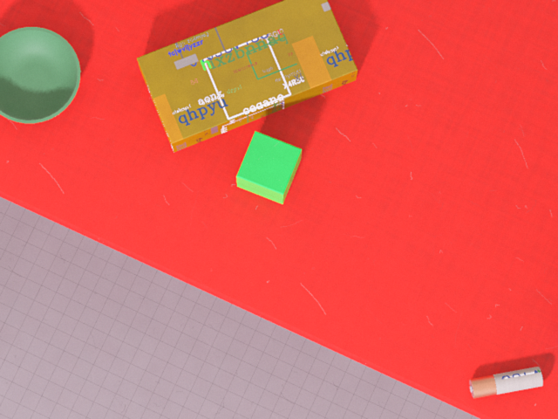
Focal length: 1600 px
- Estimate how far the box at pixel (247, 70) lies from the spot at (6, 41) in the physical scene. Tell me briefly.
- approx 0.23 m
- How far is the bowl at pixel (36, 74) from me, looking through this camera? Tell me briefly.
- That's 1.53 m.
- What's the distance to the block at pixel (268, 167) from the camera position? Tell me briefly.
- The depth is 1.47 m.
- depth of the battery at pixel (506, 382)
Tell me briefly.
- It's roughly 1.46 m from the lens.
- how about the box at pixel (247, 70), is it farther than 0.8 m from the camera
- Yes.
- What's the spatial distance between the bowl at pixel (36, 74) and the block at pixel (268, 167)? Tell me briefly.
- Just about 0.25 m.
- Depth-wise, the spot at (381, 408) or the spot at (456, 58): which comes first? Tell me briefly.
- I'd say the spot at (456, 58).
- I need the actual distance from the battery at pixel (506, 382) to the spot at (456, 58), not the on-screen one. Tell me briefly.
- Around 0.32 m.
